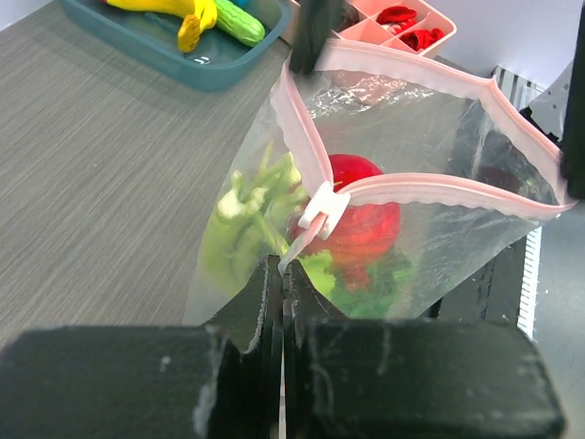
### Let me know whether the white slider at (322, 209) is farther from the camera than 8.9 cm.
Yep

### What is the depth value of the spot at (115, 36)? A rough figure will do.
The spot at (115, 36) sits about 55 cm away.

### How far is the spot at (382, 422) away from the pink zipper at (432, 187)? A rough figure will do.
I'd say 13 cm.

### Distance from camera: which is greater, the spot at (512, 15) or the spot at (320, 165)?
The spot at (512, 15) is the more distant one.

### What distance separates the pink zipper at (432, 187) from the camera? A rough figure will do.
The pink zipper at (432, 187) sits about 14 cm away.

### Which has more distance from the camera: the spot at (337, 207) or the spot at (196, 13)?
The spot at (196, 13) is more distant.

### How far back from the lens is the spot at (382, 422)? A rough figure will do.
The depth is 3 cm.

